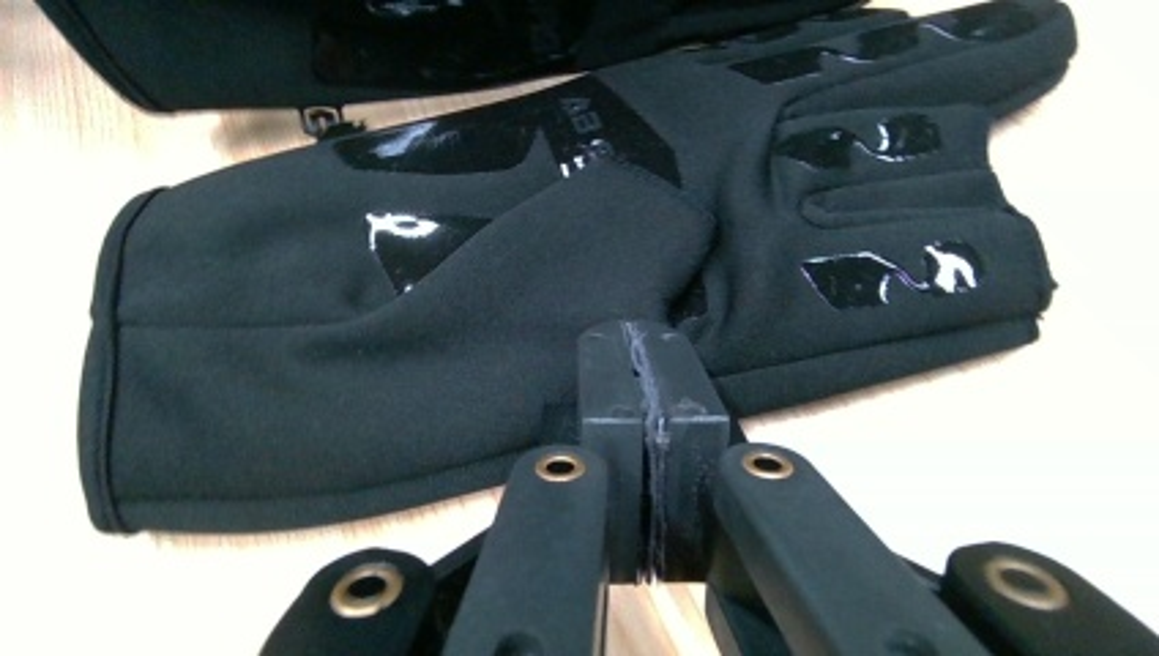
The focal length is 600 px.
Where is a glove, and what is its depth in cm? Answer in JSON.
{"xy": [356, 291], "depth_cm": 13.5}
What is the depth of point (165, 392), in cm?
11.3
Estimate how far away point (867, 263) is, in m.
0.147
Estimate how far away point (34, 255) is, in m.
0.162
